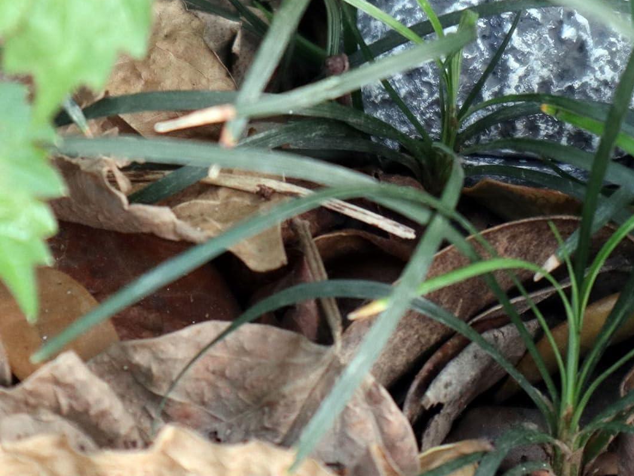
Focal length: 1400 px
Need depth of the dry brown leaf at 256,394 from the camera. 35.5 centimetres
Need depth of the surface at 129,39 from the camera. 28.6 centimetres
Need depth of the surface at 121,240 from the camera. 37.8 centimetres
Need depth of the surface at 523,55 from the camera. 41.0 centimetres
Need depth of the surface at 8,338 from the camera. 36.2 centimetres
